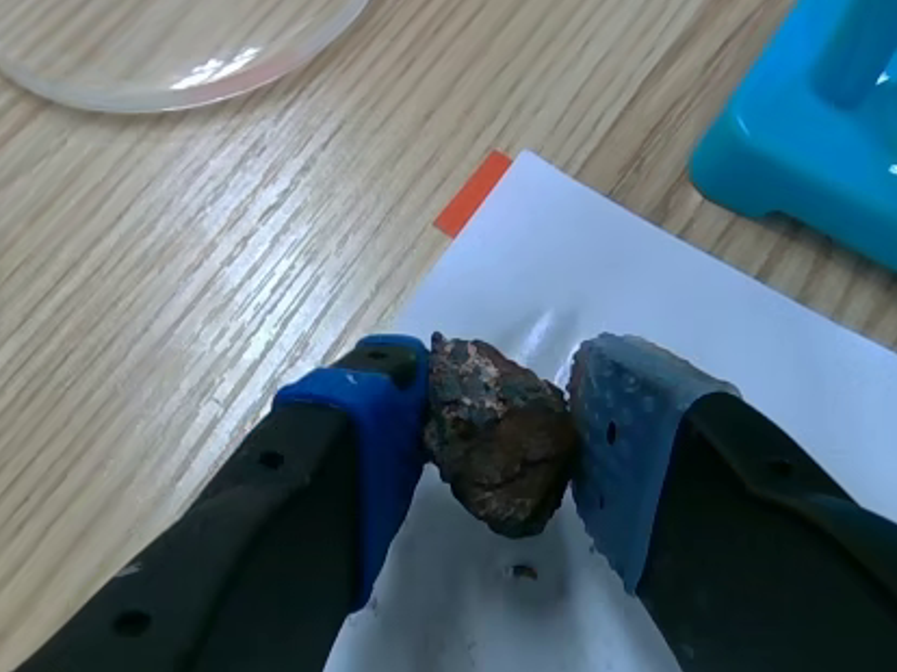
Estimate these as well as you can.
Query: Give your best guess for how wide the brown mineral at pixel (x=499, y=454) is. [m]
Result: Roughly 0.023m
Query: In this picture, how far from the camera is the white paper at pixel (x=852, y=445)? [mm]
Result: Roughly 126mm
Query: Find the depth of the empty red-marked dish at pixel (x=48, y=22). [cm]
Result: Roughly 16.8cm
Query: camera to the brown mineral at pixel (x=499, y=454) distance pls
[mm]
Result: Roughly 126mm
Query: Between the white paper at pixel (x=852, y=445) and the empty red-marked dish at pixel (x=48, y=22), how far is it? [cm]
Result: Roughly 16.6cm
